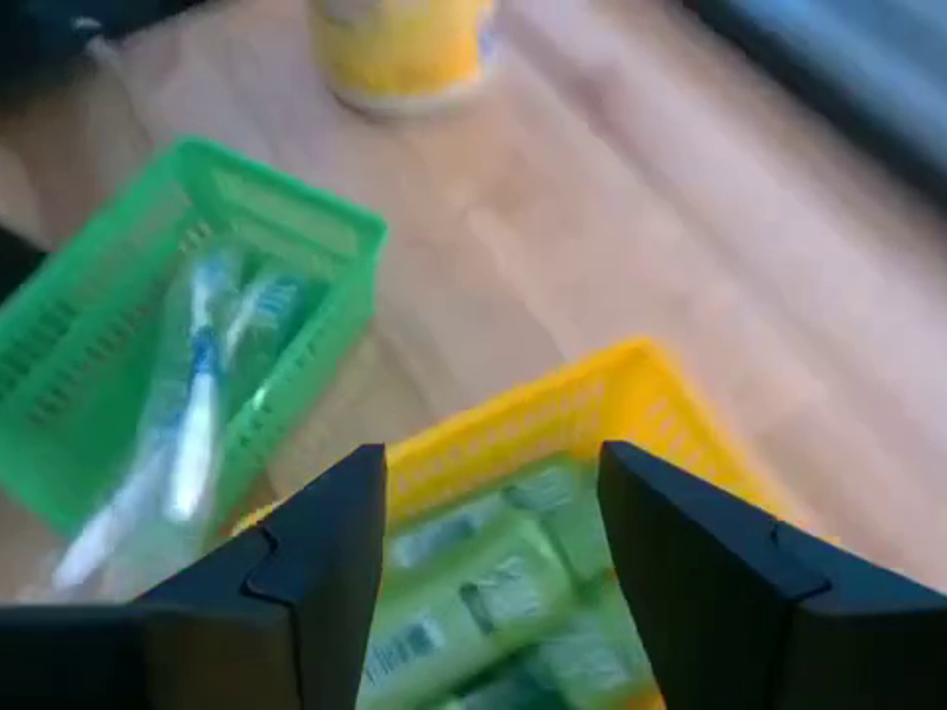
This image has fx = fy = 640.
1. gripper to the green basket at column 137, row 375: go left or go right?
Left
2. Guess how far the green basket at column 137, row 375 is from the lens.
Approximately 27.7 cm
